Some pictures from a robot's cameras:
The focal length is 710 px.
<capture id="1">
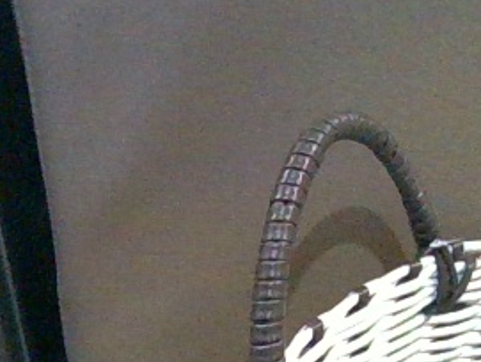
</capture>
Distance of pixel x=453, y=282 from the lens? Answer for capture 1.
338 millimetres

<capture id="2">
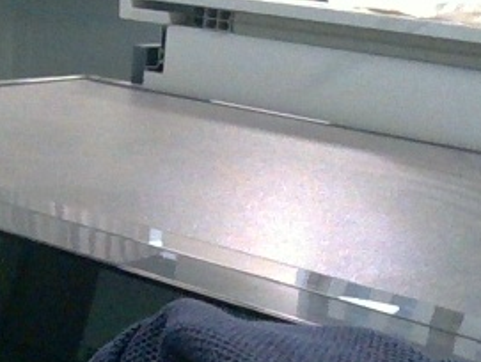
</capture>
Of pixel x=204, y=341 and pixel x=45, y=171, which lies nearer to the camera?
pixel x=204, y=341

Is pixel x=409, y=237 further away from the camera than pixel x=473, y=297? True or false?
true

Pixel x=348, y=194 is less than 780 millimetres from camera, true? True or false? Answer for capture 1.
true

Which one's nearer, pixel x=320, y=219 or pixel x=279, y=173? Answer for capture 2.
pixel x=320, y=219

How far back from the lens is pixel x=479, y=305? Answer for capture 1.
360 millimetres

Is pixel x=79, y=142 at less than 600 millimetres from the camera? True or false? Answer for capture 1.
true

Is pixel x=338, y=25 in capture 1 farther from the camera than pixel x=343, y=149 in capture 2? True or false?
false

